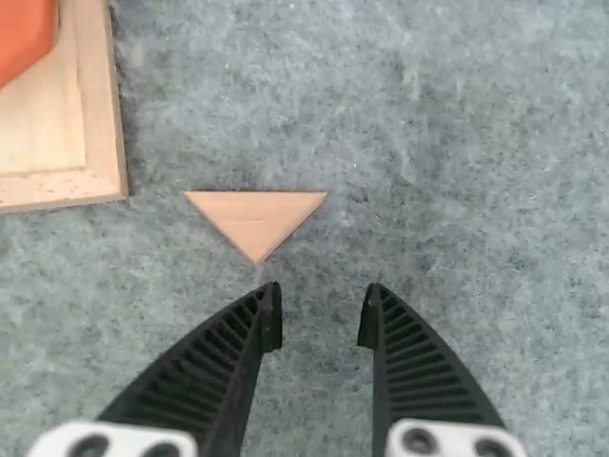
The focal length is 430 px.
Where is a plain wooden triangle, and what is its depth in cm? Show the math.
Position in the image: (255, 218)
Endpoints: (254, 262), (255, 191)
Size in the image = √((255 − 254)² + (262 − 191)²) = 71 px
Actual size ≈ 2.4 cm
Depth = focal length × actual size ÷ size in the image = 430 × 2.4 ÷ 71 = 14.5 cm
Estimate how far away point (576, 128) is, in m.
0.179
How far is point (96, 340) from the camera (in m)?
0.140
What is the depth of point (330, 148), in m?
0.162
